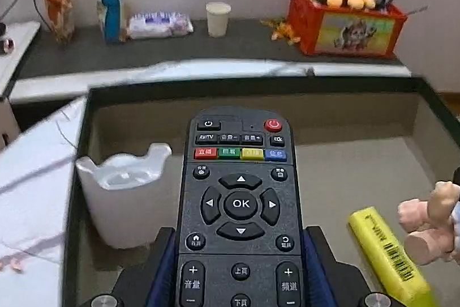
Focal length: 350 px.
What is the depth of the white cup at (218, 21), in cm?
105.0
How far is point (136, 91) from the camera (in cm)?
23.7
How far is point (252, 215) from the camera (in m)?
0.12
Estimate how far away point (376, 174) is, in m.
0.27
